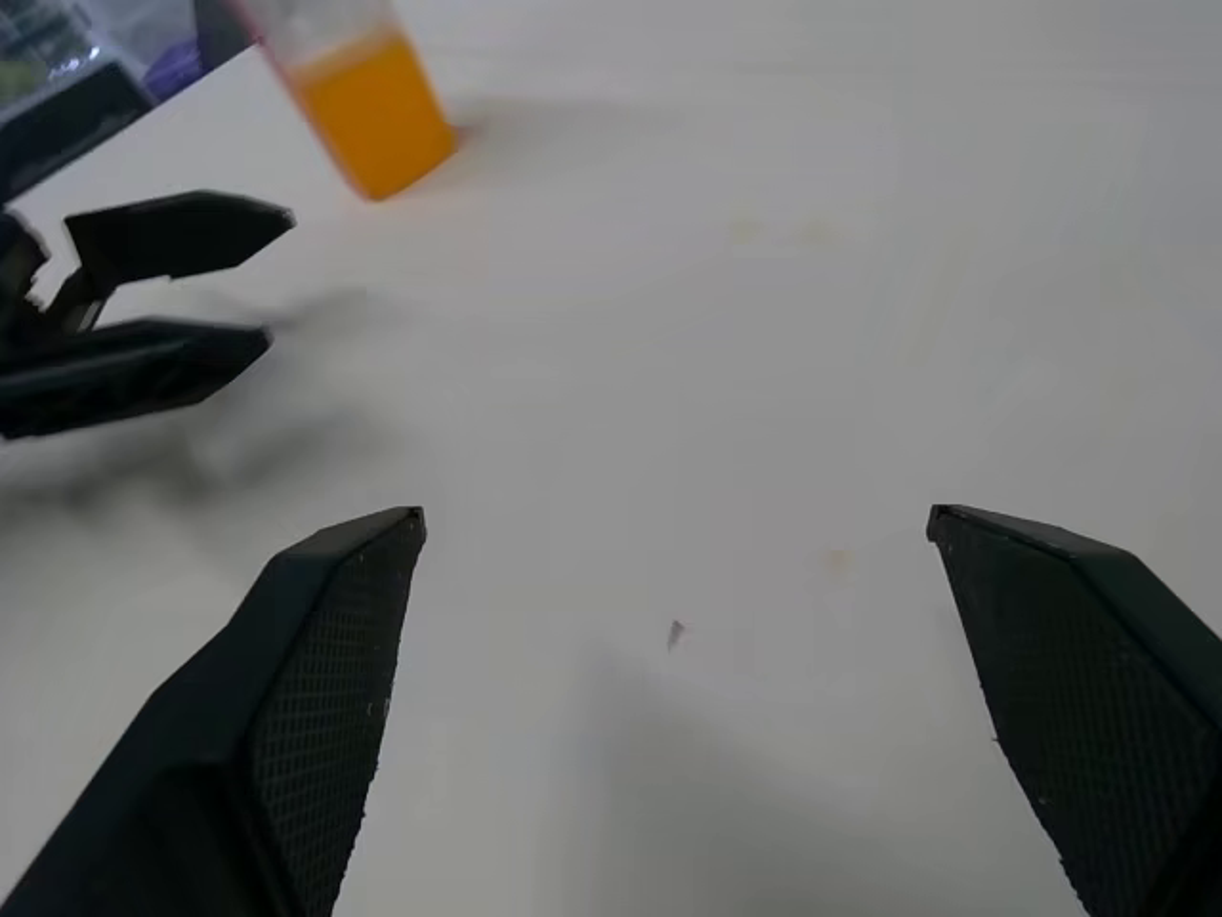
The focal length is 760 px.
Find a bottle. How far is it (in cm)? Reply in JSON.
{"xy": [346, 58], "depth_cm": 32.2}
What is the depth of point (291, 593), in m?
0.07
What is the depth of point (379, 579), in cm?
8.5
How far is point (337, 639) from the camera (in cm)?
7.2
